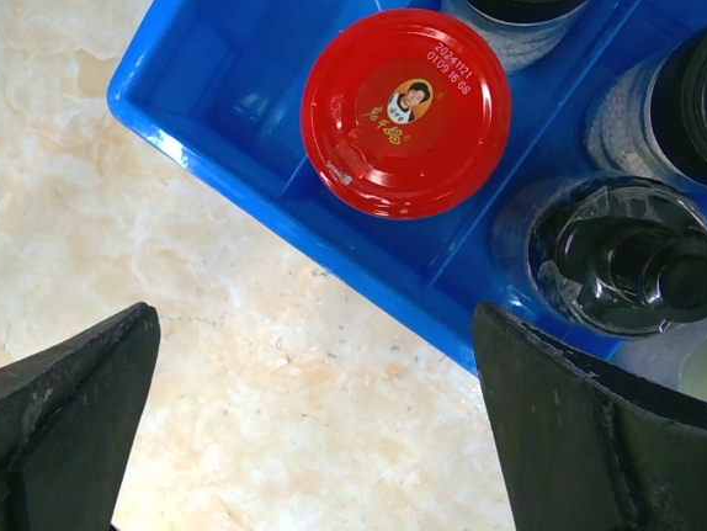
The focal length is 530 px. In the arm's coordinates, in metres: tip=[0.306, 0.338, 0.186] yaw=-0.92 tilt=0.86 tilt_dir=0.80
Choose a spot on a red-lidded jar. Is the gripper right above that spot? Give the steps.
Red-lidded jar: at (407, 109)
Going straight down, the gripper lands at: (350, 282)
Gap right in the picture: about 0.025 m
Gap up in the picture: about 0.060 m
Picture right, in the arm's axes = (cos(yaw), sin(yaw)) = (cos(-0.92), sin(-0.92)) = (0.606, -0.796)
Picture up, in the arm's axes = (-sin(yaw), cos(yaw)) = (0.796, 0.606)
Move = gap right * picture right + gap up * picture up = 0.025 * (0.606, -0.796) + 0.060 * (0.796, 0.606) = (0.063, 0.016) m
New position = tip + move = (0.306, 0.338) + (0.063, 0.016) = (0.369, 0.354) m
Length of the move = sqrt(0.063^2 + 0.016^2) = 0.065 m
Lined up (within 0.02 m)? 0.065 >= 0.02, so no
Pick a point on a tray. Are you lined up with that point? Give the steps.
Tray: at (258, 1)
Going straight down, the gripper lands at: (350, 282)
Gap right in the picture: about -0.061 m
Gap up in the picture: about 0.148 m
Picture right, in the arm's axes = (cos(yaw), sin(yaw)) = (cos(-0.92), sin(-0.92)) = (0.606, -0.796)
Picture up, in the arm's axes = (-sin(yaw), cos(yaw)) = (0.796, 0.606)
Move = gap right * picture right + gap up * picture up = -0.061 * (0.606, -0.796) + 0.148 * (0.796, 0.606) = (0.081, 0.138) m
New position = tip + move = (0.306, 0.338) + (0.081, 0.138) = (0.387, 0.476) m
Length of the move = sqrt(0.081^2 + 0.138^2) = 0.160 m
Lined up (within 0.02 m)? 0.160 >= 0.02, so no
